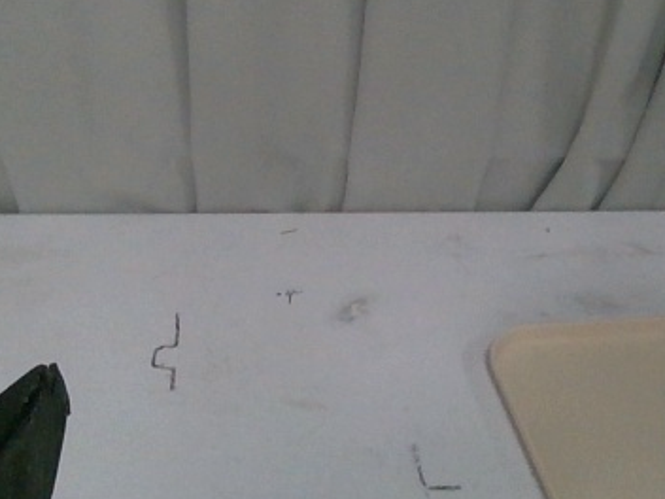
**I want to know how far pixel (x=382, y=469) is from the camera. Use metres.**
~0.410 m

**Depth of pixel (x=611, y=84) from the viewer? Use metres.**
~0.561 m

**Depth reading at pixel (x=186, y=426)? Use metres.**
~0.427 m

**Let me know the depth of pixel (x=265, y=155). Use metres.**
~0.575 m

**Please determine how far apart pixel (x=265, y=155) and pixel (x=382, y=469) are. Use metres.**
~0.263 m

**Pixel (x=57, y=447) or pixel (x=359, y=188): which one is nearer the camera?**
Pixel (x=57, y=447)

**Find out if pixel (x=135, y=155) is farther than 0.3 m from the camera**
Yep

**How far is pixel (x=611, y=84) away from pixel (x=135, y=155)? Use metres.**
~0.360 m

